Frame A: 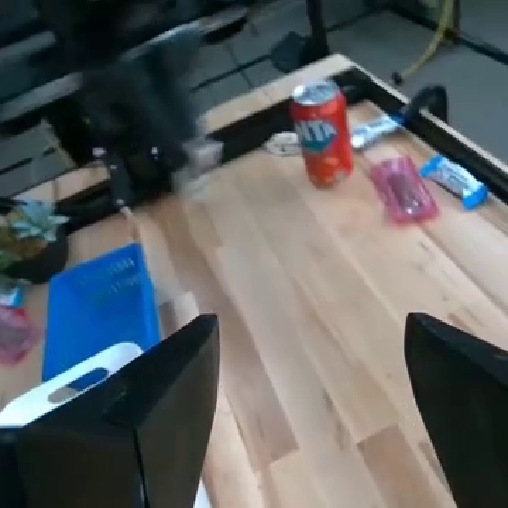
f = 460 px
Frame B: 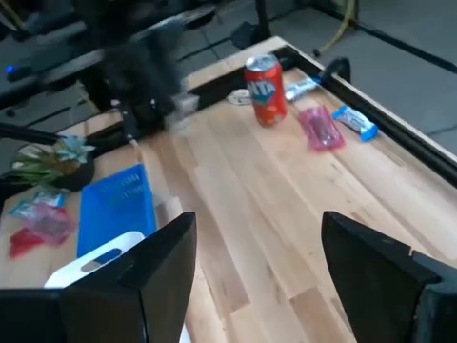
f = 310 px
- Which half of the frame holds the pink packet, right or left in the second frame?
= right
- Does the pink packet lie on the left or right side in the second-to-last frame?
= right
